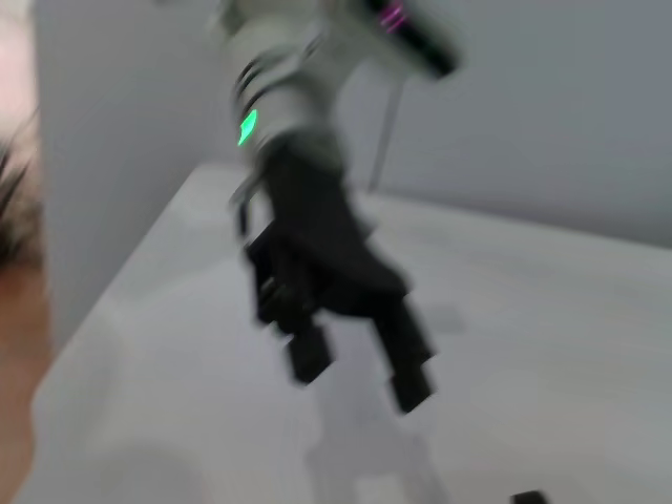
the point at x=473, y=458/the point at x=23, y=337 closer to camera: The point at x=473, y=458
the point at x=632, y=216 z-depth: 35.5 inches
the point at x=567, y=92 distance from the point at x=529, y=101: 1.8 inches
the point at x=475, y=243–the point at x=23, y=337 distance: 49.9 inches
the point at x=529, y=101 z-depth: 31.2 inches
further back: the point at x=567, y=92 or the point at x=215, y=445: The point at x=567, y=92
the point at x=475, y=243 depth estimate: 30.7 inches
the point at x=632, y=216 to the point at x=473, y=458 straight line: 21.5 inches
